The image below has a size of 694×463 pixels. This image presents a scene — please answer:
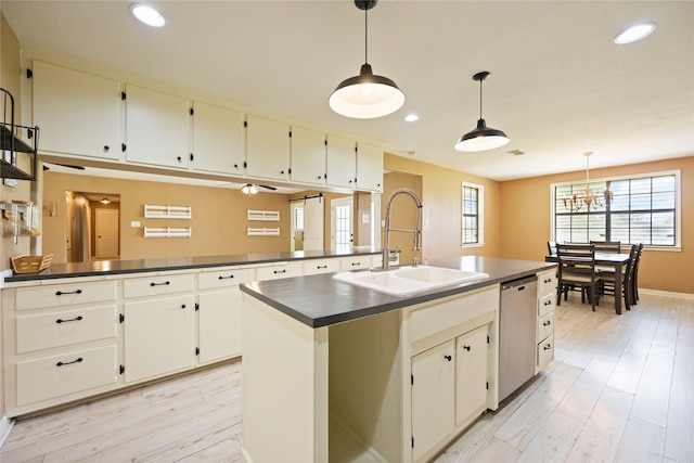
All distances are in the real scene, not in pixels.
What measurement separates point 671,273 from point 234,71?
7348mm

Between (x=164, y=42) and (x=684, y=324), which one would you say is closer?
(x=164, y=42)

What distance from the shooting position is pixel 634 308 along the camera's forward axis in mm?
4199

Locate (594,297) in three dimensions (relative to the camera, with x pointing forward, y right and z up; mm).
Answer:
(4156, 3606, -963)

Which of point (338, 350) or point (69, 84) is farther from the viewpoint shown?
point (69, 84)

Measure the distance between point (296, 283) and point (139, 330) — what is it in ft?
4.76

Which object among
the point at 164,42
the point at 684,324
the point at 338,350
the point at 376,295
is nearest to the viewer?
the point at 376,295

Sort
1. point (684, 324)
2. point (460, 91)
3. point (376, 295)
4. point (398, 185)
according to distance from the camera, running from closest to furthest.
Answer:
point (376, 295), point (460, 91), point (684, 324), point (398, 185)

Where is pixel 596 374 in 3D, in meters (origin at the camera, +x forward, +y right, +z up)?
(2.30, 2.01, -1.15)

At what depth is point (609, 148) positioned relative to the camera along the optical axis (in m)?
4.35

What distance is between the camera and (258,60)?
2.18 m

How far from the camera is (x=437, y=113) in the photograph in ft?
10.3

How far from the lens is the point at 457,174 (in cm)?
606

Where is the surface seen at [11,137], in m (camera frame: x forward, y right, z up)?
(1.52, -1.78, 0.50)

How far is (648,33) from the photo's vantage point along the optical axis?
6.08 feet

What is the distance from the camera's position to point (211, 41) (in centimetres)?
196

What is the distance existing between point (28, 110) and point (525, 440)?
149 inches

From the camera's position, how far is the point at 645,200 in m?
5.24

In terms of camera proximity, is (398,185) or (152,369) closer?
(152,369)

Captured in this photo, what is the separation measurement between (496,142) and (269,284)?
2022 mm

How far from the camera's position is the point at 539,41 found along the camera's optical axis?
76.1 inches

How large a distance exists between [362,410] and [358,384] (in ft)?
0.42

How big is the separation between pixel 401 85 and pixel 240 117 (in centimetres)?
164
